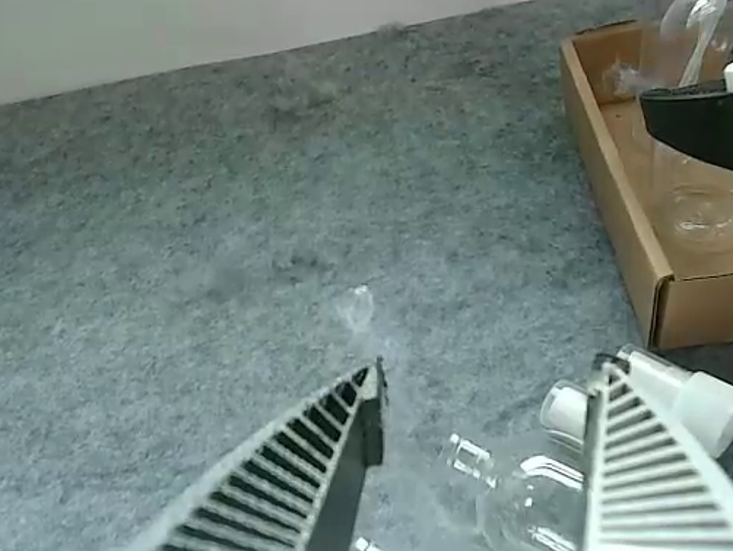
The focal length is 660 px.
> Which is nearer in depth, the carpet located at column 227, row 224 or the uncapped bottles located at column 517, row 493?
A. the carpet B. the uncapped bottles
B.
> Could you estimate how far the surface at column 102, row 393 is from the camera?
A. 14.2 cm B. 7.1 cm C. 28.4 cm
C.
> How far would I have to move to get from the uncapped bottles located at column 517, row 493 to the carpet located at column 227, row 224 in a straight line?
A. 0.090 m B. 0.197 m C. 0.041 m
B.
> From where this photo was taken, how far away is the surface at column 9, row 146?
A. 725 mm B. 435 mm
B.
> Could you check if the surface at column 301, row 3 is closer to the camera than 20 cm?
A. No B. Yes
A.
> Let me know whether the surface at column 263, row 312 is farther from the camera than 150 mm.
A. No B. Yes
B.
